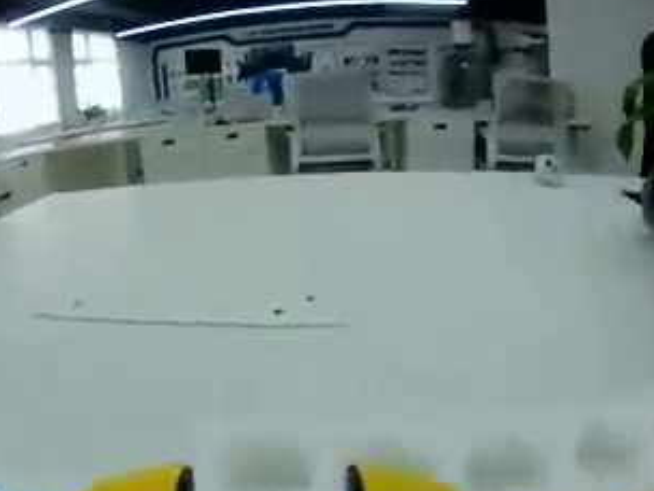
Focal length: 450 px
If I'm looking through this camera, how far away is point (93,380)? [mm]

The camera is 276mm from point (93,380).

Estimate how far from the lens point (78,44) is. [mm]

I'd estimate 4828mm.

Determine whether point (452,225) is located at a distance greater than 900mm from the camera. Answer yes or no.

no

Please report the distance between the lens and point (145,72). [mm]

Close to 5629mm.

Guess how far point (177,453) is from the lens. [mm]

217mm.

